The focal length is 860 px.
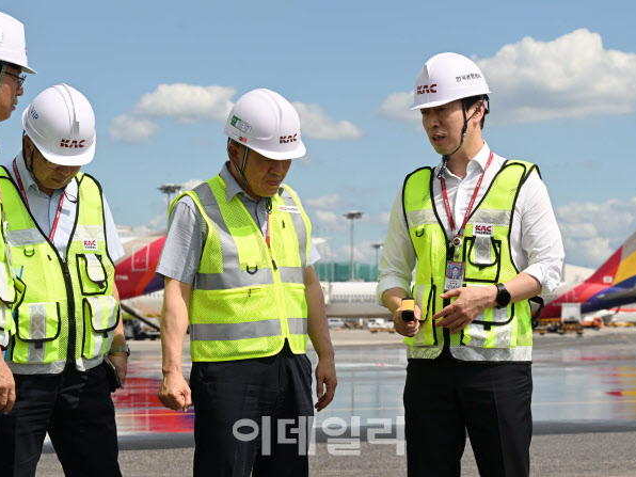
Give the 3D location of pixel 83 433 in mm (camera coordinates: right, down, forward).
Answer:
(-1073, 895, 3920)

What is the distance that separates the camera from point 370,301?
65375 millimetres

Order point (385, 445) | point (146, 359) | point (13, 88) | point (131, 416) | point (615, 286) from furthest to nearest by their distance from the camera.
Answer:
point (615, 286), point (146, 359), point (131, 416), point (385, 445), point (13, 88)

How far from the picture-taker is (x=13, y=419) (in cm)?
374

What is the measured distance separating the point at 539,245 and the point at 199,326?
1.56 m

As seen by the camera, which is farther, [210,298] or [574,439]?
[574,439]

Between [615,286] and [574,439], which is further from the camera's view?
[615,286]

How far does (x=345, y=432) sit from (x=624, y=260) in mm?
60536

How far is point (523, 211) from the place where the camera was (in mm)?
3848

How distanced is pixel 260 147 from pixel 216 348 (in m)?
0.90

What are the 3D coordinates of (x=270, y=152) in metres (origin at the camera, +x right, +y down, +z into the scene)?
(-0.21, -0.38, 3.78)

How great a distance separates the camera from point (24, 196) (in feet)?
13.1

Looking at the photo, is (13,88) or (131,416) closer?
(13,88)

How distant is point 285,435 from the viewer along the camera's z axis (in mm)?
3777

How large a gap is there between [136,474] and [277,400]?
10.9 ft

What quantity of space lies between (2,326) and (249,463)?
3.90 ft

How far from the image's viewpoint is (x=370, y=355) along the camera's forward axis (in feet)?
88.6

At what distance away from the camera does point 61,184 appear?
13.2 feet

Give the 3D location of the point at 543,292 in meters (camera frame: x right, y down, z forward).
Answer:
(1.01, 0.24, 3.84)

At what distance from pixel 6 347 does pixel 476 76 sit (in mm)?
2383

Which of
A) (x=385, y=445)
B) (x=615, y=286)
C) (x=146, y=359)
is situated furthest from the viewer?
(x=615, y=286)

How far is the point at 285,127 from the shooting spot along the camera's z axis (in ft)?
12.5

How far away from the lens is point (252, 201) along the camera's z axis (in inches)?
155
